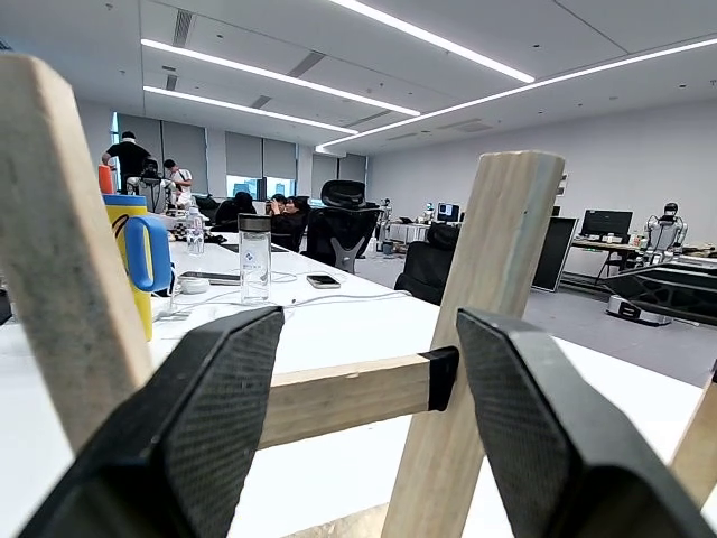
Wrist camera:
Query: Which of the point at x=10, y=122 and the point at x=474, y=296 is the camera farther from? Answer in a sentence.
Result: My answer is the point at x=474, y=296.
Query: The thin wooden crossbar at pixel x=346, y=392 nearer to the lens than the point at x=340, y=465?
Result: Yep.
Query: The point at x=373, y=455 is how far from the camera? Answer in a sentence.
Result: It's roughly 11.7 inches from the lens.
Query: Could you tell me how far apart the thin wooden crossbar at pixel x=346, y=392 and the point at x=474, y=296 really are? Tell me briefly.
Result: approx 2.8 inches
Query: What's nearer the camera in this picture, the point at x=57, y=457 or the point at x=327, y=331? Answer in a sentence.
Result: The closer one is the point at x=57, y=457.
